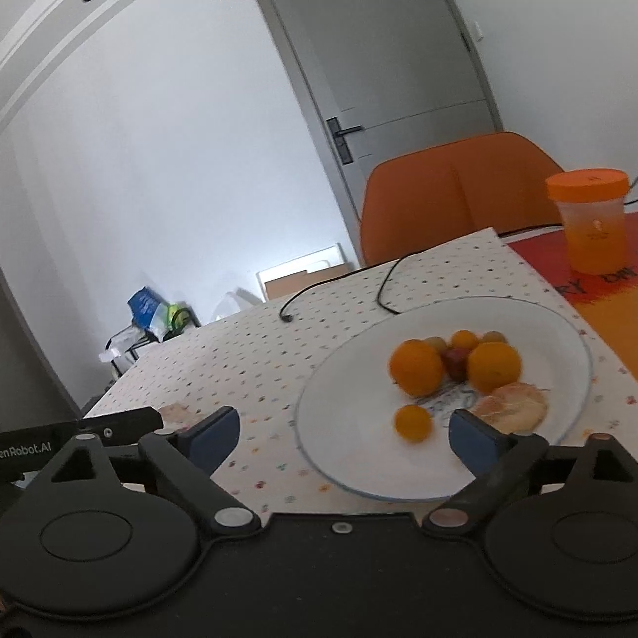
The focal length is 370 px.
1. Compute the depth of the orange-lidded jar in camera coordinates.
29.4 cm.
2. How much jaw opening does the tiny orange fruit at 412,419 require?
2.6 cm.
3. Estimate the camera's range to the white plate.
27.4 cm.
